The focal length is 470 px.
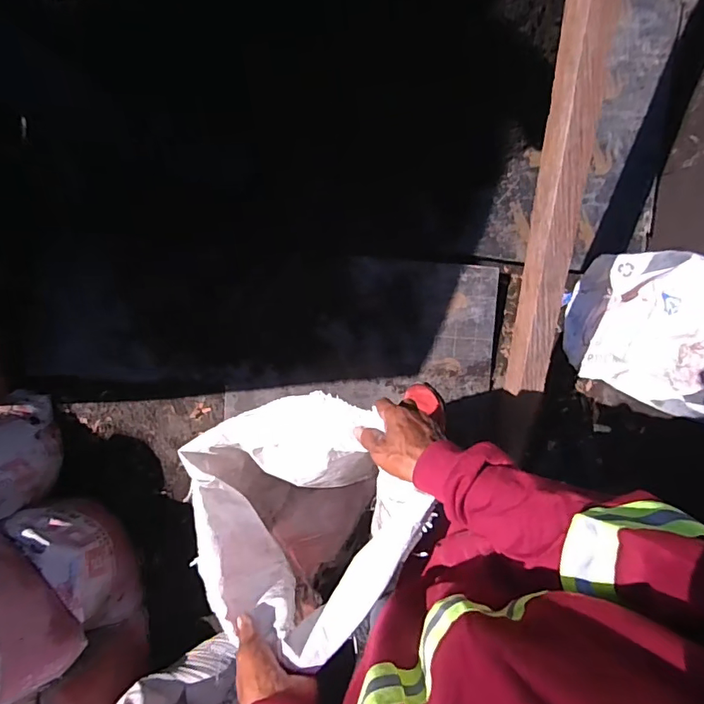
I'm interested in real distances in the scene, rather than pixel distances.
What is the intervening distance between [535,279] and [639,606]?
0.675 metres

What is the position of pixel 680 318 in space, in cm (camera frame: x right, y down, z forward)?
(84.3, -8.7, 121.4)

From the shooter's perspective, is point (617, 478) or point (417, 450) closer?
point (417, 450)

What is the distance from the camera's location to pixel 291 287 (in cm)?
126.7

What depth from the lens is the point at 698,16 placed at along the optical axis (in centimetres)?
124.0

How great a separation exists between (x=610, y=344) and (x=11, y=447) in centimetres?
152.0

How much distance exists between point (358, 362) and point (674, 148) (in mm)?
1024

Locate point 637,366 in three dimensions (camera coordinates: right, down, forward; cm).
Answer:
(74.8, 3.9, 123.7)

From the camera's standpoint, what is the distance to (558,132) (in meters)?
0.760

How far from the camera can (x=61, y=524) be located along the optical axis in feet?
3.451

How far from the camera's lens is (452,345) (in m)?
1.253

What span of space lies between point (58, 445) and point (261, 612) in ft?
3.214

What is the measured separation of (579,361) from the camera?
4.136 ft

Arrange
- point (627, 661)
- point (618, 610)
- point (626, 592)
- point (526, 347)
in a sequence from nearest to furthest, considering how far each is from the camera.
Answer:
point (627, 661) → point (618, 610) → point (626, 592) → point (526, 347)

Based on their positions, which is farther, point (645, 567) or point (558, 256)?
point (558, 256)

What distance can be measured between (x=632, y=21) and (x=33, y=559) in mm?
1908

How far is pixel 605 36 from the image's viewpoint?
684 millimetres

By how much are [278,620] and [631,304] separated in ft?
3.798

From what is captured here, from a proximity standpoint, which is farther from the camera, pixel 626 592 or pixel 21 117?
pixel 21 117

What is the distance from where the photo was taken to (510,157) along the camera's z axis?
1238 millimetres

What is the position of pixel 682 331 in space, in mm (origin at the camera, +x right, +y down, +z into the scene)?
(852, -53, 1220)

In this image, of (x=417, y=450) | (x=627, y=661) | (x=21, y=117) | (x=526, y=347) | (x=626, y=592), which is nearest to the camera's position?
(x=627, y=661)

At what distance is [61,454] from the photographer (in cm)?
127.0
